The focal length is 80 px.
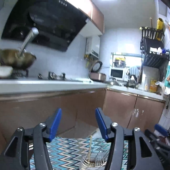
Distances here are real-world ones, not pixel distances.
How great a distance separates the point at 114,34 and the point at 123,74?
98.2 cm

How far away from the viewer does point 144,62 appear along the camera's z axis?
3.426 feet

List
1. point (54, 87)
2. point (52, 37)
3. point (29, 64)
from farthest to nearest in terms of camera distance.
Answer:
point (52, 37) → point (29, 64) → point (54, 87)

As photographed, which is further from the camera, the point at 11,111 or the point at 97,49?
the point at 97,49

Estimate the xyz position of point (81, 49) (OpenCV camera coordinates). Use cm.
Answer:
(-6.0, -65.8, 138.7)

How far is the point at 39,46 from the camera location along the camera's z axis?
763 mm

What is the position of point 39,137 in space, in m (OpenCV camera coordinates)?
(-0.042, 0.050, 0.054)

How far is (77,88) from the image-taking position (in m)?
0.57

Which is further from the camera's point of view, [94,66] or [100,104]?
[94,66]

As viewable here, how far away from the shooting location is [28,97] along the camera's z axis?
293 millimetres

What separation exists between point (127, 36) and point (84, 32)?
3.218 ft

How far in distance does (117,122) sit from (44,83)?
3.472ft

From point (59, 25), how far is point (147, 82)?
62.39 inches

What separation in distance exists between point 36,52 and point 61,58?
0.38 m

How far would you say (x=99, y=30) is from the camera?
1081 mm

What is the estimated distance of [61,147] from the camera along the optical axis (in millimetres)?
325

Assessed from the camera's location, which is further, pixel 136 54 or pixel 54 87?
pixel 136 54

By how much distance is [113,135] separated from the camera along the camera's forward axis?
0.07 metres

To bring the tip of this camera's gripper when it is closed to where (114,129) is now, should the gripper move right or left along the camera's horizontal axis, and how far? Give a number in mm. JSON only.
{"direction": "right", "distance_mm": 45}

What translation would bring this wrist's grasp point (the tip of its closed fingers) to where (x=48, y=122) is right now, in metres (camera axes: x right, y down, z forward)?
(-0.032, 0.005, -0.049)

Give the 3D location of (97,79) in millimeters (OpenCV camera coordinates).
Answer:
(238, -101, 1485)

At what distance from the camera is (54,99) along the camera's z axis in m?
0.42

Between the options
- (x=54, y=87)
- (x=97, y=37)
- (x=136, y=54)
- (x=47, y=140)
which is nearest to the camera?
(x=47, y=140)

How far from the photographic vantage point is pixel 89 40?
1408 mm

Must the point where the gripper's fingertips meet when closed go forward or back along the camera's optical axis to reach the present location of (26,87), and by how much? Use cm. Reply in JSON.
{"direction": "forward", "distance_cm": 15.0}

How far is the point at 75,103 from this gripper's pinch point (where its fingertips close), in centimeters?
46.8

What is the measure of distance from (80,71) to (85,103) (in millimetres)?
857
